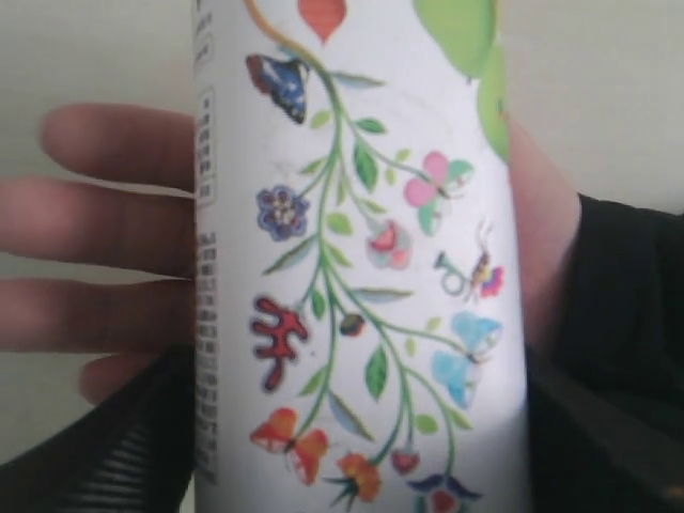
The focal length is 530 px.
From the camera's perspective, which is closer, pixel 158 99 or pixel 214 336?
pixel 214 336

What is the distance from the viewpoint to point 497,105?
8.9cm

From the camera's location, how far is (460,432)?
0.08 m

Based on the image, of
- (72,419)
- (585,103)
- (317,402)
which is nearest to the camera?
(317,402)

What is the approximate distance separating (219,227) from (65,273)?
0.14m

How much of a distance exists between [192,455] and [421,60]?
92 mm

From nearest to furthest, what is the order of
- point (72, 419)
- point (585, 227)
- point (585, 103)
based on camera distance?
point (585, 227) < point (72, 419) < point (585, 103)

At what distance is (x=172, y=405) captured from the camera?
0.10 meters

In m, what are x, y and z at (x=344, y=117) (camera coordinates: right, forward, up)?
(0.001, 0.080, 0.018)

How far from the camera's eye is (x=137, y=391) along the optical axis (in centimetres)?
9.4

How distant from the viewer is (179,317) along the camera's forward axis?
133 millimetres

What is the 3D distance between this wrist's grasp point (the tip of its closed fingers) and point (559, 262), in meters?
0.07

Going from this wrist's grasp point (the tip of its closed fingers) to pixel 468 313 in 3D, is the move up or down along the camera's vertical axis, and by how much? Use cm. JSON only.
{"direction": "up", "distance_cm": 2.2}

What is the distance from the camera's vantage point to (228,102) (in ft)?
0.28

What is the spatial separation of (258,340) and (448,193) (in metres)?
0.04

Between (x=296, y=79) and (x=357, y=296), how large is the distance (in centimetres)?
3.4

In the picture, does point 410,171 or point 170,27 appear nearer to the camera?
point 410,171

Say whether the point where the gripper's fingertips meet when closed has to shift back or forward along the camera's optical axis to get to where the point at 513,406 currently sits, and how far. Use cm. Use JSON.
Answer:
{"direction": "back", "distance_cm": 3.2}

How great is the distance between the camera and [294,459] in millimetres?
77

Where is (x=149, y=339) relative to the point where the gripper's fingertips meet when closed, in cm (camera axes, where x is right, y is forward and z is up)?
(-4.9, 1.2, 0.8)

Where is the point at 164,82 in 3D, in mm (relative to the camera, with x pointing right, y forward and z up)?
(-68, 204, 59)

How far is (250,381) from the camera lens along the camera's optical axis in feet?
0.26

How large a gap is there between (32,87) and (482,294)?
0.19m

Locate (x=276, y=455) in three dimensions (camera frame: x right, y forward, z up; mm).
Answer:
(-9, 78, -32)

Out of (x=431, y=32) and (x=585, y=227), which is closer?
(x=431, y=32)

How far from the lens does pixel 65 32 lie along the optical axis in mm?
201
